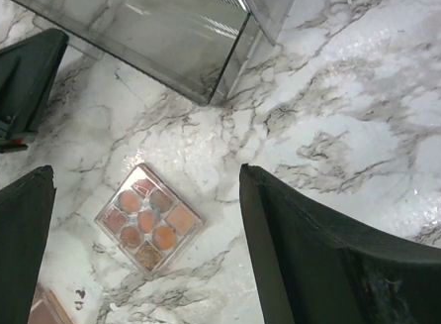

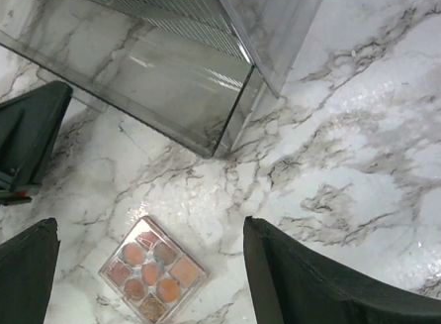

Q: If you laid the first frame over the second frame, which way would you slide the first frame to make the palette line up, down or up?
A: down
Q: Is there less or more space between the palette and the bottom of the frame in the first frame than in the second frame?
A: more
